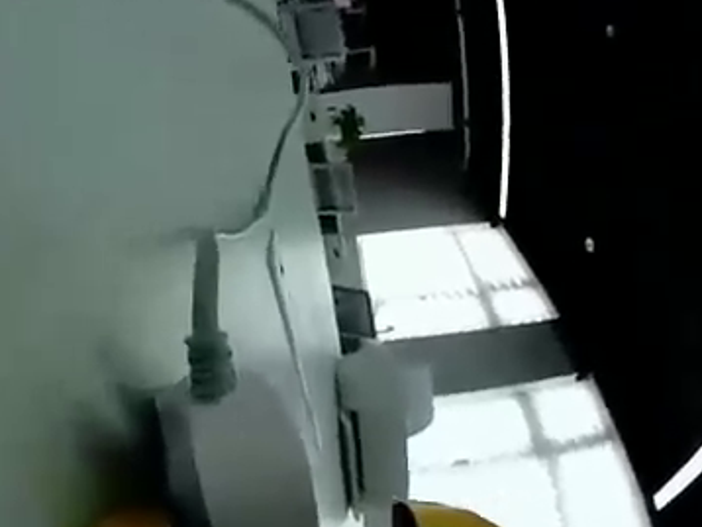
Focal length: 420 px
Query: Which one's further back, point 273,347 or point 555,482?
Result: Point 555,482.
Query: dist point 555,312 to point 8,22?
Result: 4.05 m.
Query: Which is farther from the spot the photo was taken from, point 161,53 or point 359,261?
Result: Point 359,261.
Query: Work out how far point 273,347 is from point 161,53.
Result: 0.21 m.
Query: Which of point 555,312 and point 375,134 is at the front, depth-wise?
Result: Point 555,312.
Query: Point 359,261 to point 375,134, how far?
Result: 2.17 m.
